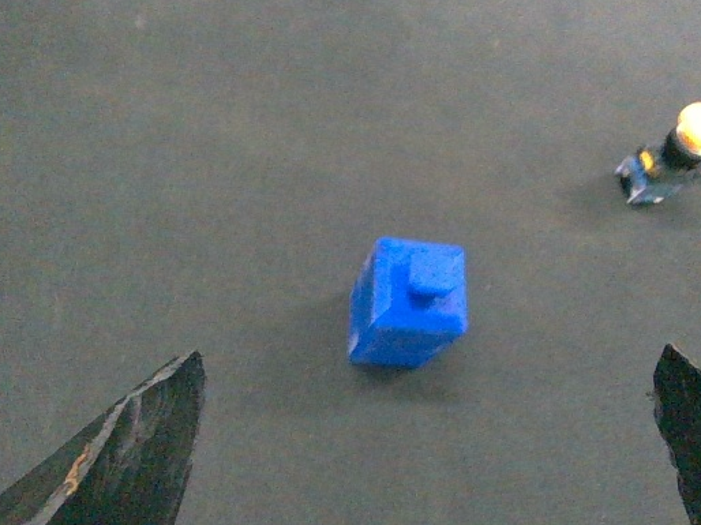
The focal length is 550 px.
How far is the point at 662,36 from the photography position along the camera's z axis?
514 millimetres

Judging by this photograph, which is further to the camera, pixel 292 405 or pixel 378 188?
pixel 378 188

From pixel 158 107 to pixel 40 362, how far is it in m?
0.178

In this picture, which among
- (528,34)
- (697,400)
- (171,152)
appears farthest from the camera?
(528,34)

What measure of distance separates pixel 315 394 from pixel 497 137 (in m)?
0.238

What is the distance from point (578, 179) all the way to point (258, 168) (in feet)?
0.779

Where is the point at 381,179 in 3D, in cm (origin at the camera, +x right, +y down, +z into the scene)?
(2.2, -5.7, 37.8)

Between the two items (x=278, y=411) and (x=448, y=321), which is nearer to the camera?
(x=448, y=321)

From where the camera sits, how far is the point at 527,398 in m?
0.328

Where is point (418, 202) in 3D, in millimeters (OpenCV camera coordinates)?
(47, -41, 375)

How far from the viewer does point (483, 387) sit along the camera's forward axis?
0.326m

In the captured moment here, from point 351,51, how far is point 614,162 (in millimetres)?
225

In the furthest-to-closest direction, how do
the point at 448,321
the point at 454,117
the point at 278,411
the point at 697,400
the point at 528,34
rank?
the point at 528,34
the point at 454,117
the point at 278,411
the point at 448,321
the point at 697,400

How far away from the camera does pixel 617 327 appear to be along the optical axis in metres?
0.360

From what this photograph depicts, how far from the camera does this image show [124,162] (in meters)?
0.351

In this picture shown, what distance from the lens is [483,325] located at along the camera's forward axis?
13.53 inches

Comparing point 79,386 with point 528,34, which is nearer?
point 79,386

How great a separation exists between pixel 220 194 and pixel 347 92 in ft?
0.418

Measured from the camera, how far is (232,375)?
305 millimetres

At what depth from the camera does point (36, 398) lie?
0.934 feet

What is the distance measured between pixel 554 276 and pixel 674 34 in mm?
331

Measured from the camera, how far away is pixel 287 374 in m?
0.310

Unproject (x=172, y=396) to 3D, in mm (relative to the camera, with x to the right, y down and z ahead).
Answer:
(-28, 22, 91)
